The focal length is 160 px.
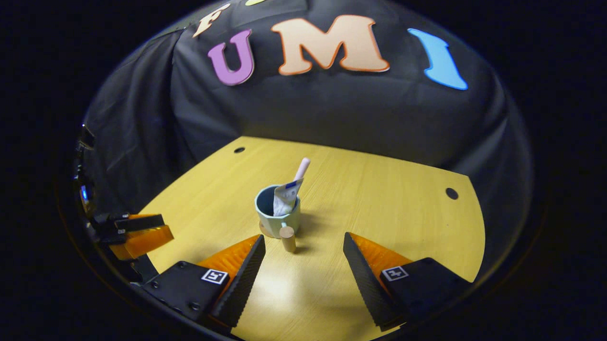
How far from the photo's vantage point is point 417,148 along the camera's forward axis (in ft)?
1.375

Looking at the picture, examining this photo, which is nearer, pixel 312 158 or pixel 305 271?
pixel 305 271

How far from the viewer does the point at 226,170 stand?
0.490 m

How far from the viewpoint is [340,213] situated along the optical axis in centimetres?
30.9

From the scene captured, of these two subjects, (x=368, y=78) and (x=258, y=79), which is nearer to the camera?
(x=368, y=78)

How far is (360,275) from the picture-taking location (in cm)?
7.8

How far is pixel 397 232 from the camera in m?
0.243

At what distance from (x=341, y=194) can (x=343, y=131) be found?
0.255 meters

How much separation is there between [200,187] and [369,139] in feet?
1.912

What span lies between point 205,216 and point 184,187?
203 millimetres

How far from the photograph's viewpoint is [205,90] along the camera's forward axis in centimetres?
47.8

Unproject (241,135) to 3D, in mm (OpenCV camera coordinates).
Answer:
(-291, -188, 659)

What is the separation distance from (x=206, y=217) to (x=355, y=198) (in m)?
0.372

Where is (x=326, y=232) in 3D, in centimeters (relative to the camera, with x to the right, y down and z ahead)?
(4.4, 13.6, 27.2)

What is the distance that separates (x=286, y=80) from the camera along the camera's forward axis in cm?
42.2

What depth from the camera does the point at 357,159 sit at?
483 mm

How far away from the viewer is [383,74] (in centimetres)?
31.6

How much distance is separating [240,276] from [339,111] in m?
0.500

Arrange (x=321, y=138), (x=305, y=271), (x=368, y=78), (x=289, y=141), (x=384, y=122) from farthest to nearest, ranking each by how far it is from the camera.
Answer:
(x=289, y=141) > (x=321, y=138) > (x=384, y=122) > (x=368, y=78) > (x=305, y=271)

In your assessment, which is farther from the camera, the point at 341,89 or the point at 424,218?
the point at 341,89

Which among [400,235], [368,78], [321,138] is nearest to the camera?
[400,235]

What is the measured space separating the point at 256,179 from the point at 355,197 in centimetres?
28.0

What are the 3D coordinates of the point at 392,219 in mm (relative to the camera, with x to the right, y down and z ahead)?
(189, 118, 272)
